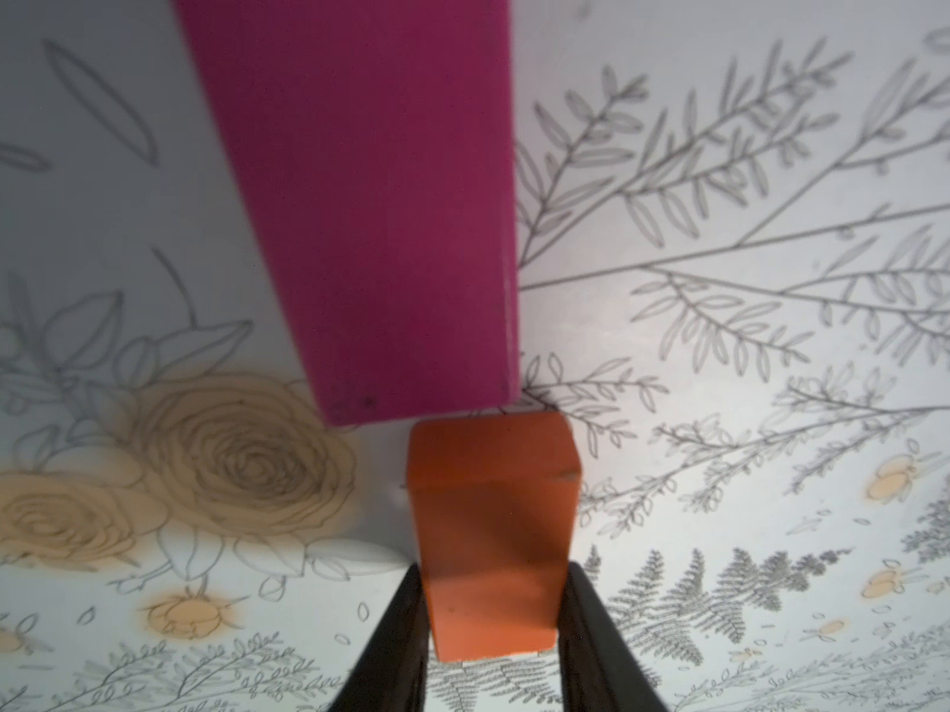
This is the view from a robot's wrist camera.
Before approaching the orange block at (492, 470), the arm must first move 0.1 cm right and 4.0 cm up.
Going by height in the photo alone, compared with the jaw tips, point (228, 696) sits lower.
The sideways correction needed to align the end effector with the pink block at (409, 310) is 1.0 cm left.
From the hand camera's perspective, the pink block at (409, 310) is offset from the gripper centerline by 7.0 cm up.
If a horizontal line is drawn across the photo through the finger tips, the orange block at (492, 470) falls above it.
